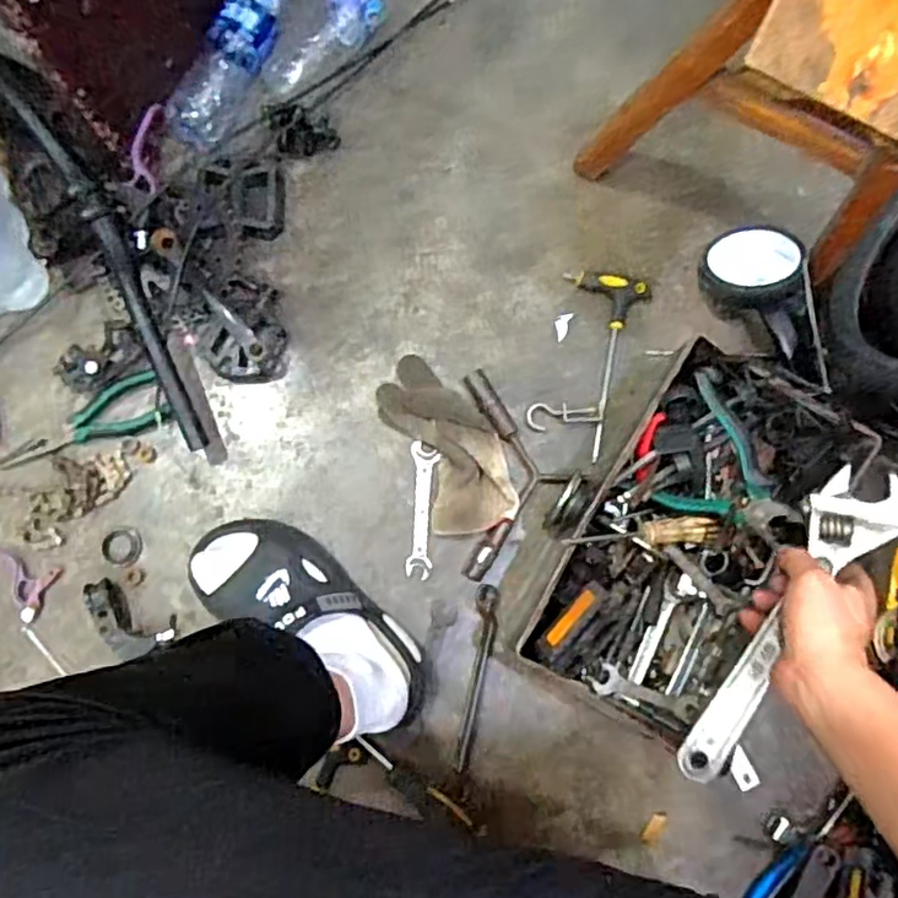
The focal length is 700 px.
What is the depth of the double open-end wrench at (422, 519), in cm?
75.8
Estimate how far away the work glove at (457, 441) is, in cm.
75.9
